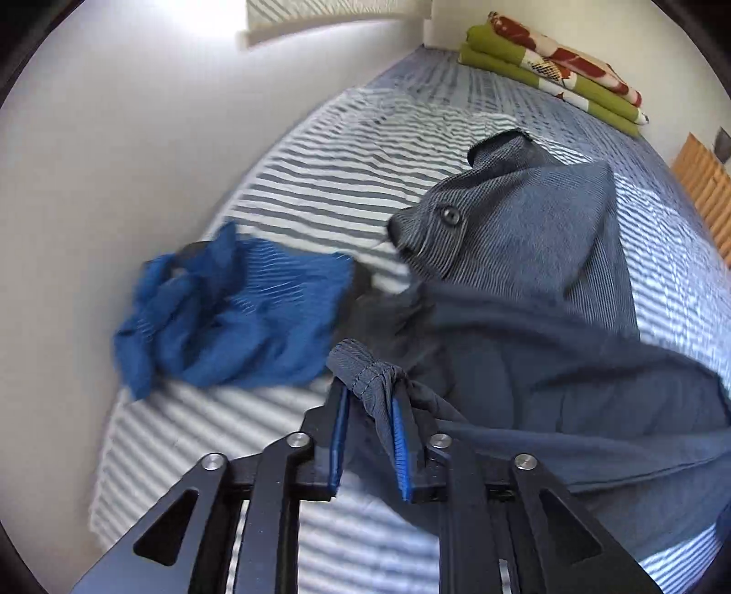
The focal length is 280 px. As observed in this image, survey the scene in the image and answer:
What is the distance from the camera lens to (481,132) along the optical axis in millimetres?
459

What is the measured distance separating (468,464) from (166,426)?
0.972 ft

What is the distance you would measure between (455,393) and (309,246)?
0.226 m

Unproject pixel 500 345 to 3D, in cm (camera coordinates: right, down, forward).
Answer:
(10.3, 2.9, 20.2)

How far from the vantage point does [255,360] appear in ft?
0.782

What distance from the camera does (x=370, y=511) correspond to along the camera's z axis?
0.622ft

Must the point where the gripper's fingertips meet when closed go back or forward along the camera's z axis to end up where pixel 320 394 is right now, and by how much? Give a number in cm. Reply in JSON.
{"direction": "forward", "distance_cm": 10.9}

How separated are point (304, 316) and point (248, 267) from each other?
0.291 ft

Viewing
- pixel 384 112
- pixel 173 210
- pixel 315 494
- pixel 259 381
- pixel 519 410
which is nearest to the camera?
pixel 315 494

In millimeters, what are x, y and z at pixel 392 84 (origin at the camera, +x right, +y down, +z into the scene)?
(77, -664, 648)

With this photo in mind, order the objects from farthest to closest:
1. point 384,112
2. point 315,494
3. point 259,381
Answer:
1. point 384,112
2. point 259,381
3. point 315,494

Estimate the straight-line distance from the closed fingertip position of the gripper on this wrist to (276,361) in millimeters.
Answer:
135

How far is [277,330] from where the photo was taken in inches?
9.54

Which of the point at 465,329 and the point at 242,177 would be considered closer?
the point at 465,329

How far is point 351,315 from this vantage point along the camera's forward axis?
0.234 metres

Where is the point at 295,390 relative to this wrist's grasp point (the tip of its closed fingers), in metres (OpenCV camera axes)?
(-0.064, 0.040, 0.111)

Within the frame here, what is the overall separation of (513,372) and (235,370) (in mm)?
234

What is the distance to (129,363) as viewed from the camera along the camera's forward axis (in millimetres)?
208

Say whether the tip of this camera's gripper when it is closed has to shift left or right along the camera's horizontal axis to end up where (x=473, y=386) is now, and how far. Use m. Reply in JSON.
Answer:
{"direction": "right", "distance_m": 0.079}

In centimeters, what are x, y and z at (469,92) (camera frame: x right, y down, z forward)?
(31.1, -65.0, 63.1)

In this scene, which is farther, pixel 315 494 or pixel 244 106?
pixel 244 106

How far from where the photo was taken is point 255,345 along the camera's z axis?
9.27 inches

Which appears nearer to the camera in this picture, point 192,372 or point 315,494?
point 315,494

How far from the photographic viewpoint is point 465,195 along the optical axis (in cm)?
20.8

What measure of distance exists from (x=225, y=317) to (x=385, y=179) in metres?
0.277

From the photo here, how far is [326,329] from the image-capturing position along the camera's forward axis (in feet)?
0.759

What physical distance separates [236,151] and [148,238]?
209 mm
